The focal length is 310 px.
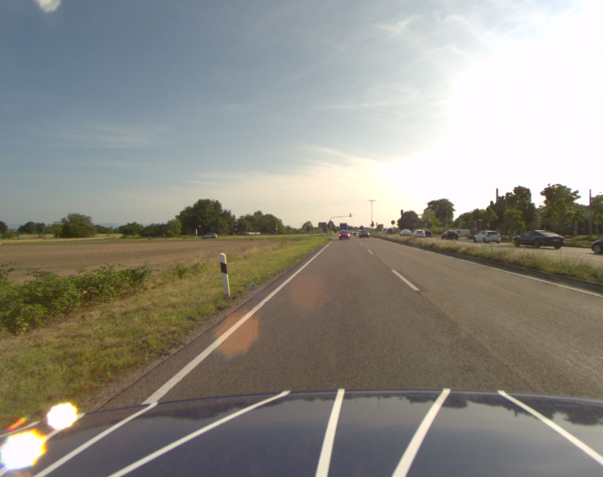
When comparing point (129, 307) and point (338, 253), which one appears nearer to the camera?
point (129, 307)

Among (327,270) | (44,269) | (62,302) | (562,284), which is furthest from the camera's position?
(44,269)

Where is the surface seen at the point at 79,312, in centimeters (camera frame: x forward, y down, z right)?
(847, 180, -533)

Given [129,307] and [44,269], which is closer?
[129,307]

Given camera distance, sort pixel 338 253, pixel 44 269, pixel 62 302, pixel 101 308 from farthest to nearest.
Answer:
pixel 44 269, pixel 338 253, pixel 101 308, pixel 62 302

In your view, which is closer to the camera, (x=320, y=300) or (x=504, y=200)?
(x=320, y=300)

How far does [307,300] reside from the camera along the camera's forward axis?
25.2ft

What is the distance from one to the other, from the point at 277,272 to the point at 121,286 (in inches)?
204

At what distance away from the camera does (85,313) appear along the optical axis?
9.00 m

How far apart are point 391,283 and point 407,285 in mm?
566

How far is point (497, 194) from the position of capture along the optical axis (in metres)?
59.9

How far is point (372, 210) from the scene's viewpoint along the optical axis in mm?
72865

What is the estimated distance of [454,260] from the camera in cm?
1399

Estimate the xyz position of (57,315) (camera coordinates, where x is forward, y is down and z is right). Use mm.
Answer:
(7940, 1739, -5453)

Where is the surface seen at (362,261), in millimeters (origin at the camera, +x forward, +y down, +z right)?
(15459, 1181, 3162)

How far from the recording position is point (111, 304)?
956 cm

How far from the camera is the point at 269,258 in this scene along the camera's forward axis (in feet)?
64.5

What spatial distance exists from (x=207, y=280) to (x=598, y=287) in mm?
11939

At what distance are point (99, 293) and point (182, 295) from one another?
6.88 feet

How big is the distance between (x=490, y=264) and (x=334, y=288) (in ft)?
22.9

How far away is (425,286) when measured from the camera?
8.51 m

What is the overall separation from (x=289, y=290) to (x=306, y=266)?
5.70m

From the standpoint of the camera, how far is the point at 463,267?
38.4 feet
